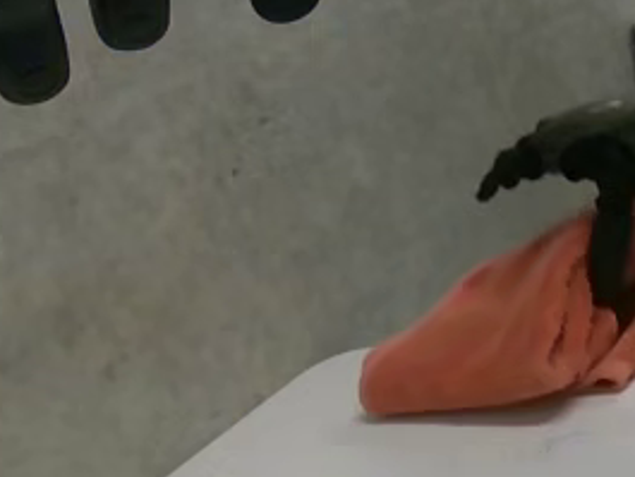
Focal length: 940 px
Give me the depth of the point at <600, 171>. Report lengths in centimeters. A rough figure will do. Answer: 60 centimeters
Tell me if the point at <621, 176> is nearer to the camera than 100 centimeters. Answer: yes
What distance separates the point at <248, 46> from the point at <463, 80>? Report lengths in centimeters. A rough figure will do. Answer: 38 centimeters
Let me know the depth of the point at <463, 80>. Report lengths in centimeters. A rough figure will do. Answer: 128 centimeters
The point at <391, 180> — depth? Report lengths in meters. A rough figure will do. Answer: 1.13 meters
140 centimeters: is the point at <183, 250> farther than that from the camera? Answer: no
